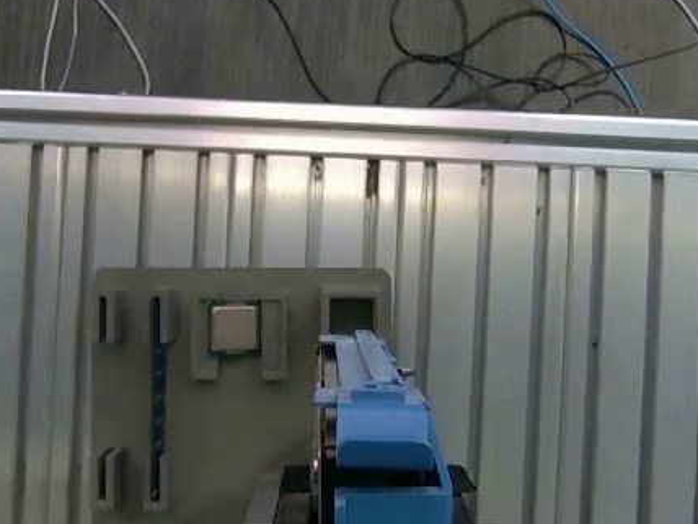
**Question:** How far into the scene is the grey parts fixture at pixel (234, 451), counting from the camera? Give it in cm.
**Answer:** 44.5

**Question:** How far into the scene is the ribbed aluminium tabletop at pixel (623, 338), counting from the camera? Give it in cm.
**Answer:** 45.8

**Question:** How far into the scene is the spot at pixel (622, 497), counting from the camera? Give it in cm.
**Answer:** 45.8

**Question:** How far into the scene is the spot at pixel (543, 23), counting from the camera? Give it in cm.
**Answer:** 129.7

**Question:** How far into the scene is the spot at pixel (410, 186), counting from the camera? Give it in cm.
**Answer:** 45.6

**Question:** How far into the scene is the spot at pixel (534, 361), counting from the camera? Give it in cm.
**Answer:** 46.0

